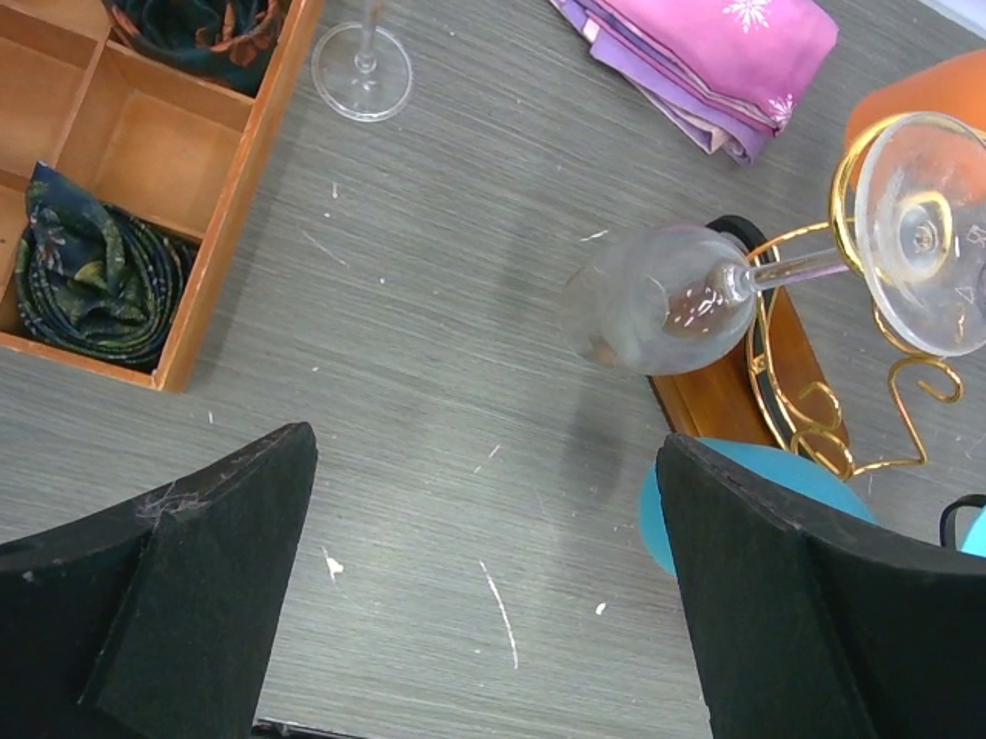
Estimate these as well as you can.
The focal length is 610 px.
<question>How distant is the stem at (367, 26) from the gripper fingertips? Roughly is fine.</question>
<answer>approx 0.31m</answer>
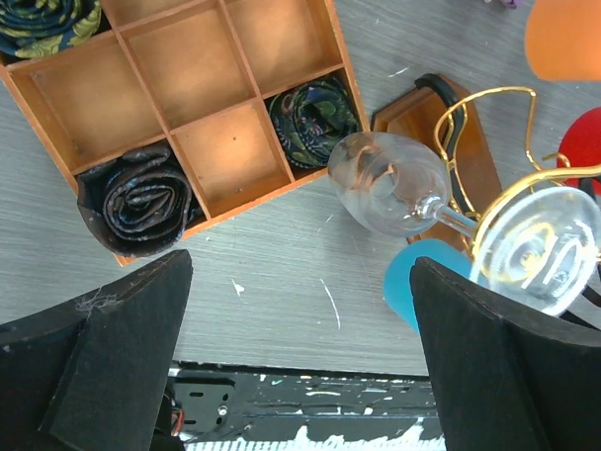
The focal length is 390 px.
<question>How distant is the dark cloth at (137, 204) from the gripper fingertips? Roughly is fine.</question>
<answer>approx 0.23m</answer>
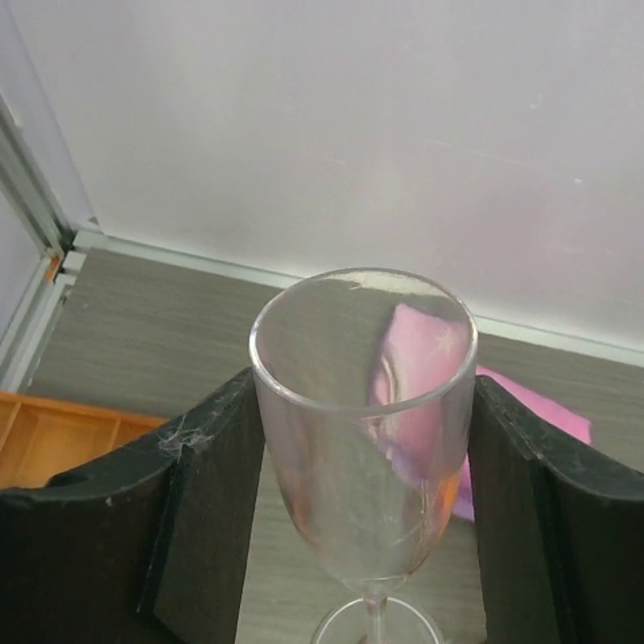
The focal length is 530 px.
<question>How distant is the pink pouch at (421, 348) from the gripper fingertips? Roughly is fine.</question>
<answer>approx 0.02m</answer>
